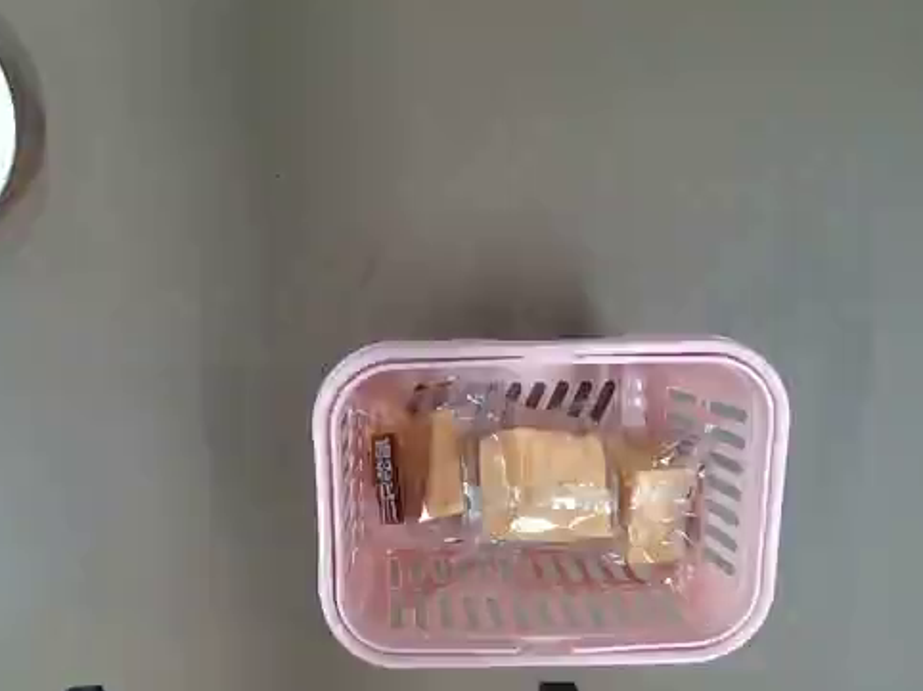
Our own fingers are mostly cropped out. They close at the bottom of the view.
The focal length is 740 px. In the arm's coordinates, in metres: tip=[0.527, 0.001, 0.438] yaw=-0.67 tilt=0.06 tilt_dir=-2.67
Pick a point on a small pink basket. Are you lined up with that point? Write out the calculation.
Small pink basket: at (395, 605)
Where the gripper would land: (374, 409)
Offset right in the image: about 0.015 m
Offset up in the image: about -0.133 m
Image right, in the arm's axes = (cos(yaw), sin(yaw)) = (cos(-0.67), sin(-0.67)) = (0.784, -0.621)
Image up, in the arm's axes = (-sin(yaw), cos(yaw)) = (0.621, 0.784)
Move = offset right * image right + offset up * image up = 0.015 * (0.784, -0.621) + (-0.133) * (0.621, 0.784) = (-0.071, -0.114) m
Goal = tip + move = (0.527, 0.001) + (-0.071, -0.114) = (0.456, -0.113) m
Distance to move = sqrt((-0.071)^2 + (-0.114)^2) = 0.134 m
Lined up (within 0.02 m)? 0.134 >= 0.02, so no
